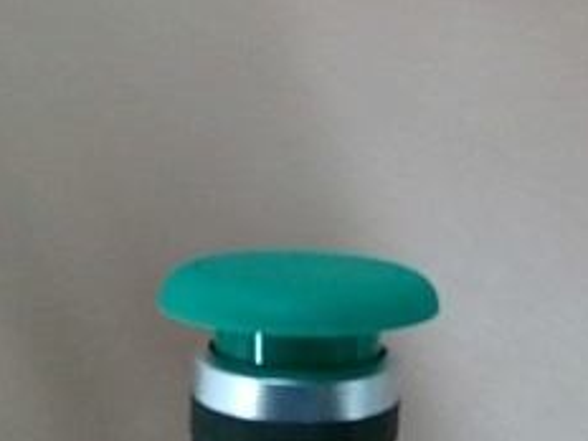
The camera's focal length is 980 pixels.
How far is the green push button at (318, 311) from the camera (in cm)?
13.2
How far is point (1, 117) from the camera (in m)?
0.333
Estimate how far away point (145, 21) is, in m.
0.335
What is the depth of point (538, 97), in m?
0.330
